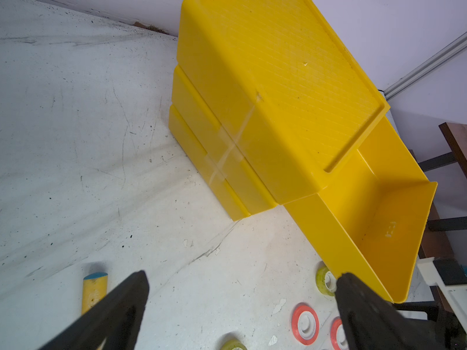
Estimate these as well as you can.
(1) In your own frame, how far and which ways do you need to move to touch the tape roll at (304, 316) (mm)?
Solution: 109 mm to the right; 292 mm down; 146 mm forward.
